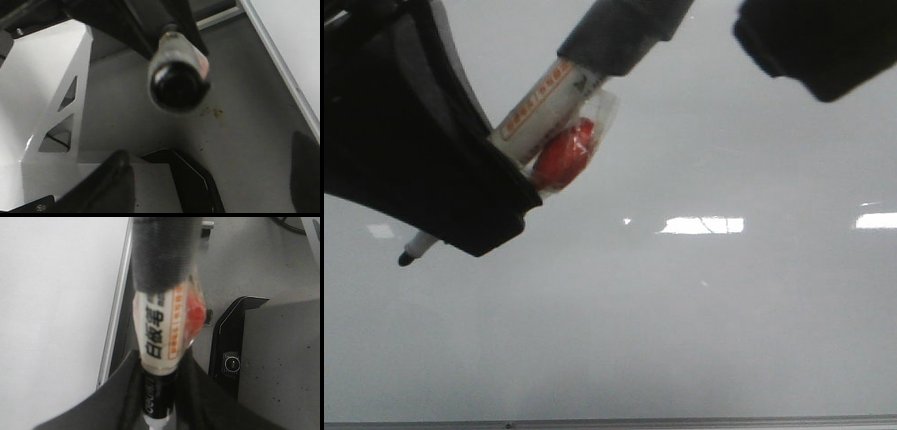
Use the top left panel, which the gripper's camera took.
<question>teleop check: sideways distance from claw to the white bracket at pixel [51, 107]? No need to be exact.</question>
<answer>9 inches left</answer>
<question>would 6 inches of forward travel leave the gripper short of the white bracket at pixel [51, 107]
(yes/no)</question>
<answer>yes</answer>
